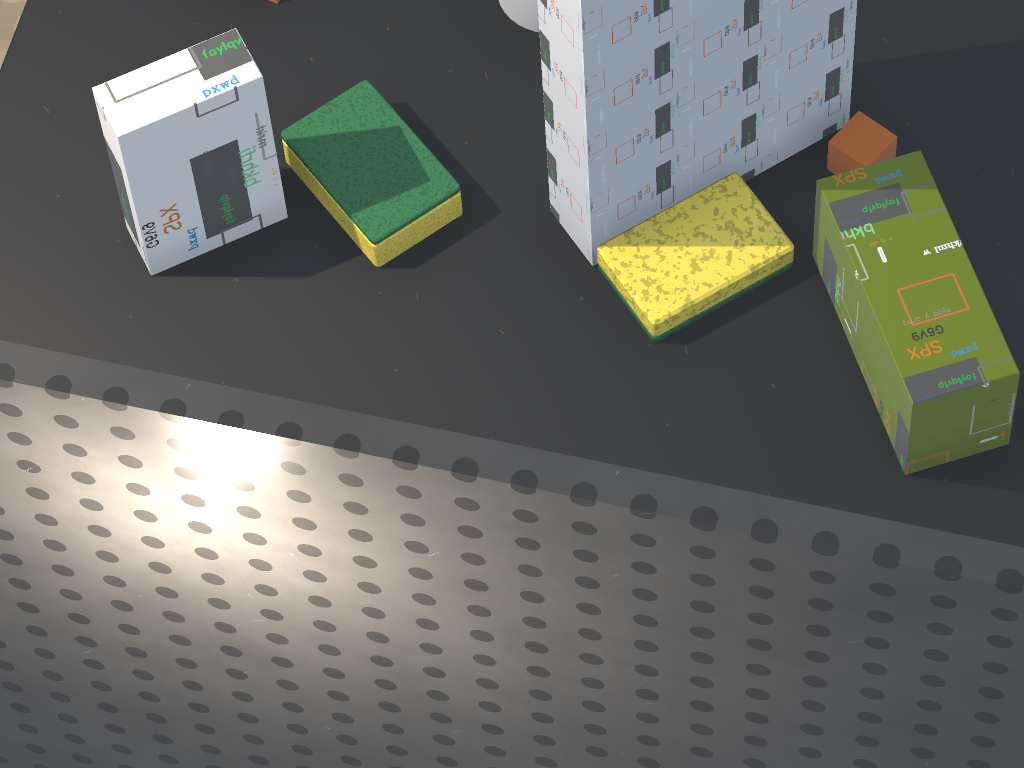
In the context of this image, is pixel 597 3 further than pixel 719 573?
Yes

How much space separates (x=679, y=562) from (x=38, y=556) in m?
0.359

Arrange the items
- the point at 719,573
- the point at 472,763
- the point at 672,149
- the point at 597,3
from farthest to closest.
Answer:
the point at 672,149, the point at 597,3, the point at 472,763, the point at 719,573

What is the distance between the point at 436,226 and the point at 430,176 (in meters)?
0.034

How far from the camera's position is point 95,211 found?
2.388 metres

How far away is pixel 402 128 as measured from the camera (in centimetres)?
237.0

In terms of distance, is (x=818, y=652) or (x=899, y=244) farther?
(x=899, y=244)

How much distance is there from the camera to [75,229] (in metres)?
2.382

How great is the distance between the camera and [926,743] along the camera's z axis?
176.6 centimetres

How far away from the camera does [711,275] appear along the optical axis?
7.596 ft

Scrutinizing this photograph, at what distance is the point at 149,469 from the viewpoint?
1.720m

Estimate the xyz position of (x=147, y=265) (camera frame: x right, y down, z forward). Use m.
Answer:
(-0.235, -0.076, 2.358)

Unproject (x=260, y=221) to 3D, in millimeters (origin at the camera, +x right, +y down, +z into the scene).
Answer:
(-163, -105, 2368)

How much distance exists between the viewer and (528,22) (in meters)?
2.439

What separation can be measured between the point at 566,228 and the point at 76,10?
0.379 metres

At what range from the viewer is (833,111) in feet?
7.780

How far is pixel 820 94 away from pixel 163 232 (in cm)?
42.9
